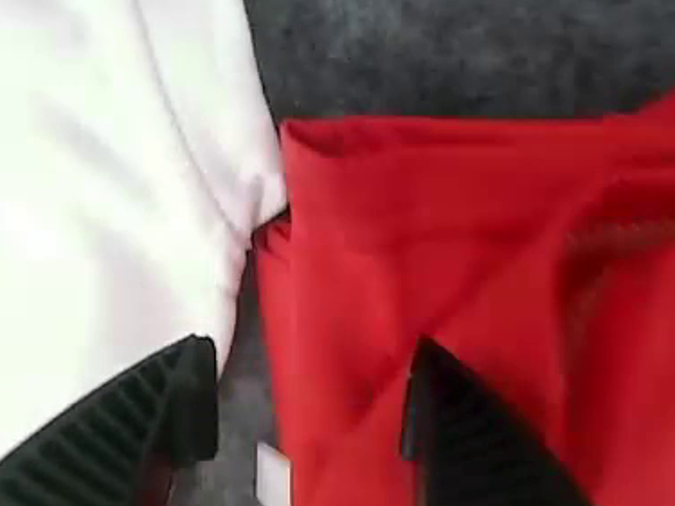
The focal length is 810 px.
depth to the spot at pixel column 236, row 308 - 17.8 centimeters
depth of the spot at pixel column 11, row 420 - 18.7 centimeters
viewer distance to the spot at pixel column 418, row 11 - 16.2 centimeters
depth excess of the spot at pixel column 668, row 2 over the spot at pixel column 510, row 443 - 5.8 centimeters
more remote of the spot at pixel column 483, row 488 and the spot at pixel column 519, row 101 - The spot at pixel column 519, row 101
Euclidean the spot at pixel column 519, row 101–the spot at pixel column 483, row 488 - 9.6 centimeters
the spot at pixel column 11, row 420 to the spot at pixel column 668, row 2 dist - 16.9 centimeters
